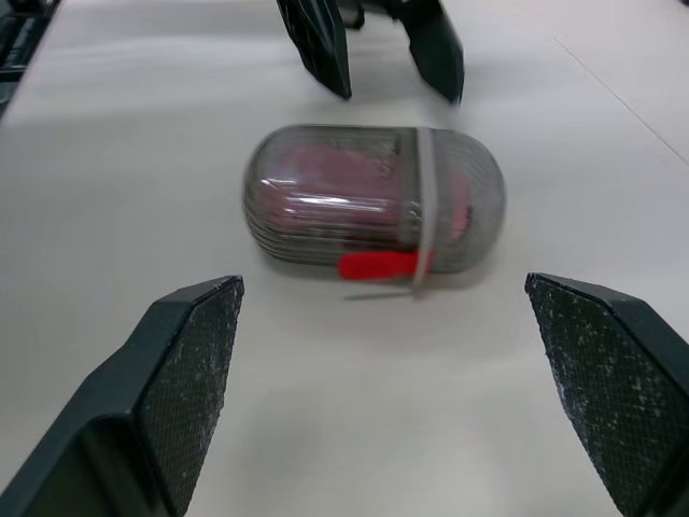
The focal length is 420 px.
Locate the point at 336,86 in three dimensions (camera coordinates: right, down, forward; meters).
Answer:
(-0.007, -0.083, 0.206)

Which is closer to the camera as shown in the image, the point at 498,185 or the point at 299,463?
the point at 299,463

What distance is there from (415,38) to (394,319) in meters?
0.161

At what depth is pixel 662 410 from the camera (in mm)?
60

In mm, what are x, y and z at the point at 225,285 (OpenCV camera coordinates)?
(-27, 7, 91)

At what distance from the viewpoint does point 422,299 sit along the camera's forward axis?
177 mm

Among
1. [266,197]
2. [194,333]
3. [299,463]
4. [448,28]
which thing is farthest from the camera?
[448,28]

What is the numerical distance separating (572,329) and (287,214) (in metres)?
0.110

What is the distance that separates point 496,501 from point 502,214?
0.375 feet

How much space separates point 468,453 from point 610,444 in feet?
0.162

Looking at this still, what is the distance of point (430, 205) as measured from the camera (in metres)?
0.161

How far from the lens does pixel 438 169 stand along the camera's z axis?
0.171 metres

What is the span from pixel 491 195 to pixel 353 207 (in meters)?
0.058

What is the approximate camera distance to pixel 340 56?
0.654 ft

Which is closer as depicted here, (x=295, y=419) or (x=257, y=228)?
(x=295, y=419)

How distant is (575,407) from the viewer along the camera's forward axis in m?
0.082

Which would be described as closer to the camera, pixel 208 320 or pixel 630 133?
pixel 208 320

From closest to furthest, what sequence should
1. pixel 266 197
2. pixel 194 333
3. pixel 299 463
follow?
pixel 194 333 → pixel 299 463 → pixel 266 197

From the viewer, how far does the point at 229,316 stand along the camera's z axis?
92 millimetres

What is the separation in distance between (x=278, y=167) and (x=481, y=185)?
0.275 ft

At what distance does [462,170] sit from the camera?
173 mm

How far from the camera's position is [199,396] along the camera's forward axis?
0.074 m

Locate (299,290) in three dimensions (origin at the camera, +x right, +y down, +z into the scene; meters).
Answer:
(-0.022, 0.015, 0.178)
